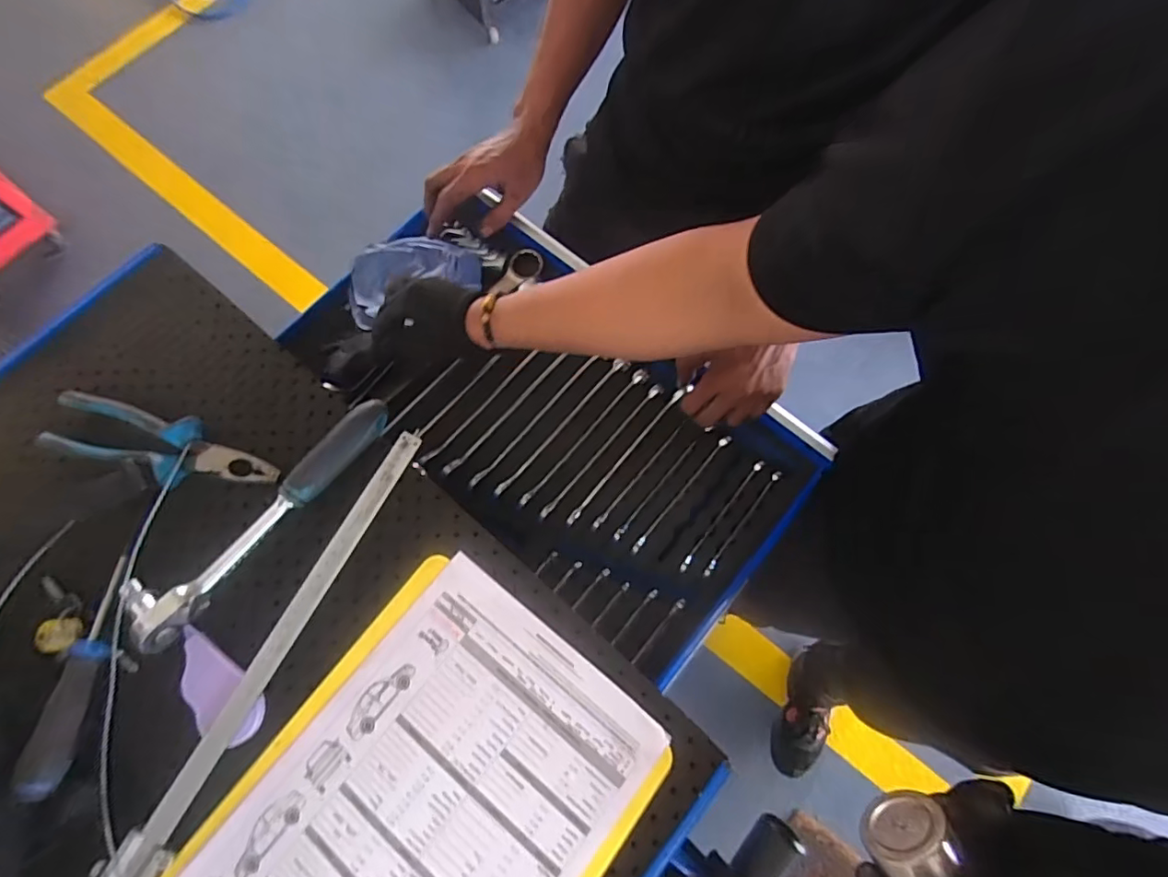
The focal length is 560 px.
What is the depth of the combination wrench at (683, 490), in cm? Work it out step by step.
Opposite edges: (728, 437), (630, 553)
Real size across the view ~ 17.0 cm
Size in pixels = sqrt((728 - 630)**2 + (553 - 437)**2) = 152 px
Distance = focal length * real size / size in pixels = 560 * 17.0 / 152 = 62.6 cm
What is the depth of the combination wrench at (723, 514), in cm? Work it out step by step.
Opposite edges: (761, 461), (679, 571)
Real size across the view ~ 15.1 cm
Size in pixels = sqrt((761 - 679)**2 + (571 - 461)**2) = 137 px
Distance = focal length * real size / size in pixels = 560 * 15.1 / 137 = 61.7 cm
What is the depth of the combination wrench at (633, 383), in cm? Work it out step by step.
Opposite edges: (646, 372), (522, 508)
Real size across the view ~ 21.0 cm
Size in pixels = sqrt((646 - 522)**2 + (508 - 372)**2) = 184 px
Distance = focal length * real size / size in pixels = 560 * 21.0 / 184 = 63.9 cm
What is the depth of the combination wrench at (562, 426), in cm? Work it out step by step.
Opposite edges: (621, 363), (494, 496)
Real size across the view ~ 20.8 cm
Size in pixels = sqrt((621 - 494)**2 + (496 - 363)**2) = 184 px
Distance = focal length * real size / size in pixels = 560 * 20.8 / 184 = 63.3 cm
